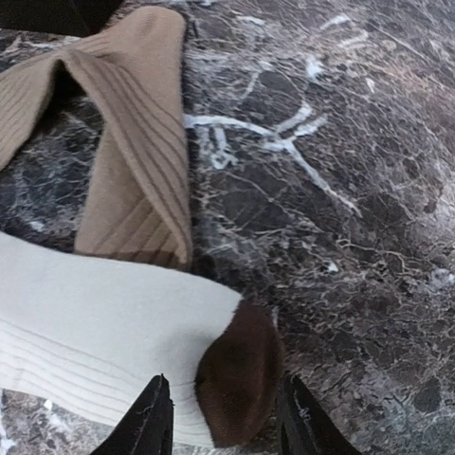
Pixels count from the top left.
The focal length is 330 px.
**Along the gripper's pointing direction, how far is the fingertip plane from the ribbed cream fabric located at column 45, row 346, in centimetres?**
Approximately 2.5 centimetres

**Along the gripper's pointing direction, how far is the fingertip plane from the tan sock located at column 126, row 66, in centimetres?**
Approximately 10.0 centimetres

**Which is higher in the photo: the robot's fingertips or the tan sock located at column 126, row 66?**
The tan sock located at column 126, row 66

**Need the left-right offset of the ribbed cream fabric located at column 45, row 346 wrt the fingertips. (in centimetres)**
7.9 centimetres to the left

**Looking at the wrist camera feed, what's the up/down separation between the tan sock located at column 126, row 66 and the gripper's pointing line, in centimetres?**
9.8 centimetres up

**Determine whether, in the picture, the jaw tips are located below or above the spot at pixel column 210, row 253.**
Below

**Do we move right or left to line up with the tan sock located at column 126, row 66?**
Left

